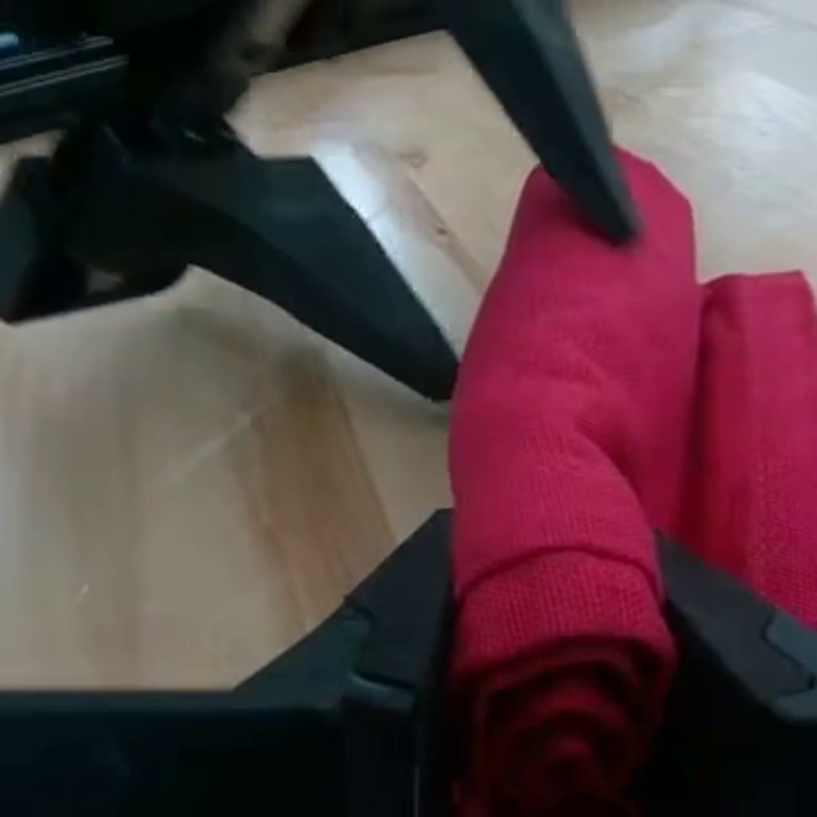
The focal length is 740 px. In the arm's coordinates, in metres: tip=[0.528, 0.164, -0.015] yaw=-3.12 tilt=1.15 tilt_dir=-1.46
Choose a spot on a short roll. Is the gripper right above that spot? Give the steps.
Short roll: at (563, 432)
Spot straight below the gripper: (542, 534)
Gap right in the picture ~ 0.006 m
Gap up in the picture ~ -0.003 m
Picture right, in the arm's axes = (cos(yaw), sin(yaw)) = (cos(-3.12), sin(-3.12)) = (-1.000, -0.022)
Picture up, in the arm's axes = (-sin(yaw), cos(yaw)) = (0.022, -1.000)
Move = gap right * picture right + gap up * picture up = 0.006 * (-1.000, -0.022) + (-0.003) * (0.022, -1.000) = (-0.006, 0.003) m
Target = tip + move = (0.528, 0.164) + (-0.006, 0.003) = (0.522, 0.167) m
Distance to move = sqrt((-0.006)**2 + 0.003**2) = 0.007 m
Lined up (within 0.02 m)? 0.007 < 0.02, so yes
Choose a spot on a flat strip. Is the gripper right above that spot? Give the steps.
Flat strip: at (775, 432)
Spot straight below the gripper: (542, 534)
Gap right in the picture ~ 0.036 m
Gap up in the picture ~ 0.011 m
Picture right, in the arm's axes = (cos(yaw), sin(yaw)) = (cos(-3.12), sin(-3.12)) = (-1.000, -0.022)
Picture up, in the arm's axes = (-sin(yaw), cos(yaw)) = (0.022, -1.000)
Move = gap right * picture right + gap up * picture up = 0.036 * (-1.000, -0.022) + 0.011 * (0.022, -1.000) = (-0.036, -0.012) m
Target = tip + move = (0.528, 0.164) + (-0.036, -0.012) = (0.492, 0.152) m
Distance to move = sqrt((-0.036)**2 + (-0.012)**2) = 0.038 m
Lined up (within 0.02 m)? 0.038 >= 0.02, so no
